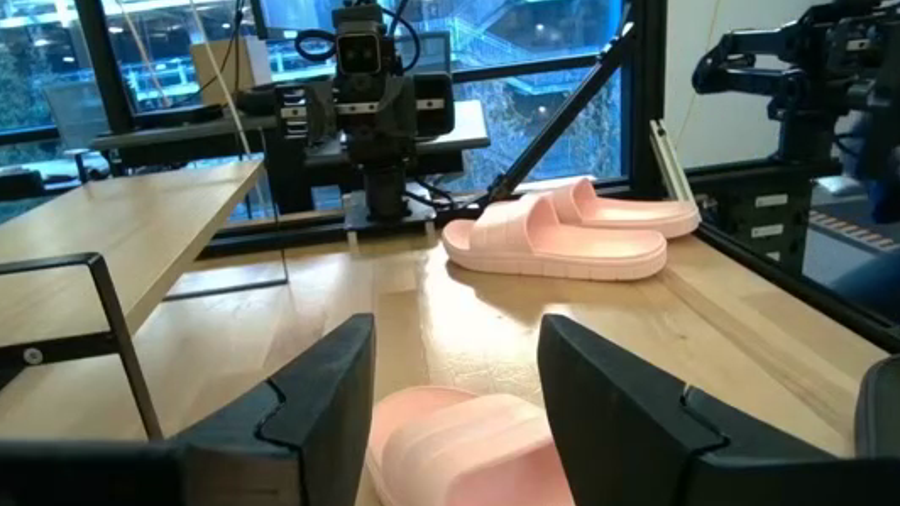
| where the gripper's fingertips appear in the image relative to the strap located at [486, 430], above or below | Above. |
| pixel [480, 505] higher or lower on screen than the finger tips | Lower. |
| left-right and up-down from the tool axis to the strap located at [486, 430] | Right: 2.8 centimetres, down: 13.0 centimetres. |
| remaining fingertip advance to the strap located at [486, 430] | 13.4 centimetres. |
